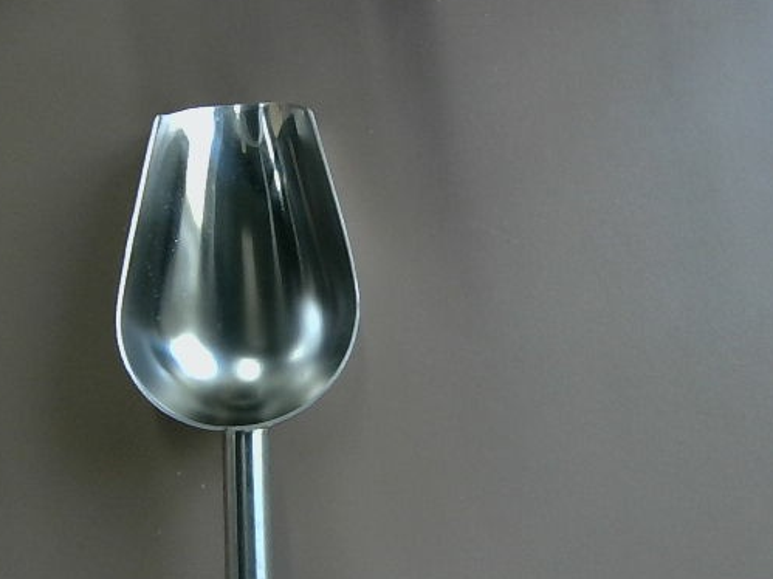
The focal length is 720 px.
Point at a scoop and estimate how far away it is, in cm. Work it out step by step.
Pixel: (236, 293)
Opposite edges: (133, 380), (333, 380)
Size in pixels = 333 - 133 = 200 px
Physical size ~ 8.0 cm
Depth = focal length * physical size / size in pixels = 720 * 8.0 / 200 = 28.8 cm
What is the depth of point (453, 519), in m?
0.317
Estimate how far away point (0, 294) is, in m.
0.326
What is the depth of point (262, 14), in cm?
33.0
